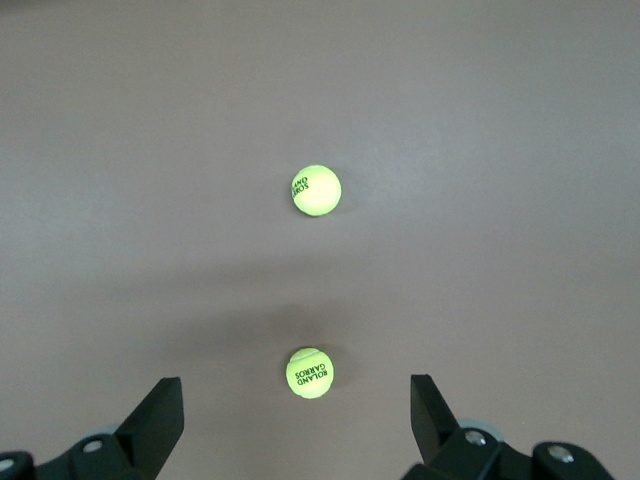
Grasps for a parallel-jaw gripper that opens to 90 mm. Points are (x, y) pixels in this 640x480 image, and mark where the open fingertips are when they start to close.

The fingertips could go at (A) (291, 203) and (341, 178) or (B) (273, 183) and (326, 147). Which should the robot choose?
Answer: A

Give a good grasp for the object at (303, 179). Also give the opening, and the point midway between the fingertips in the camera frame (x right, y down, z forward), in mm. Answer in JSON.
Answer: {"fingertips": [[290, 208], [343, 174]], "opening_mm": 87, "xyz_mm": [-8, -68, 531]}

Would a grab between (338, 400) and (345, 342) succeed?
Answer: No

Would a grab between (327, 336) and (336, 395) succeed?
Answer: No

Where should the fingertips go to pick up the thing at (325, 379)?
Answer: [[279, 367], [340, 374]]

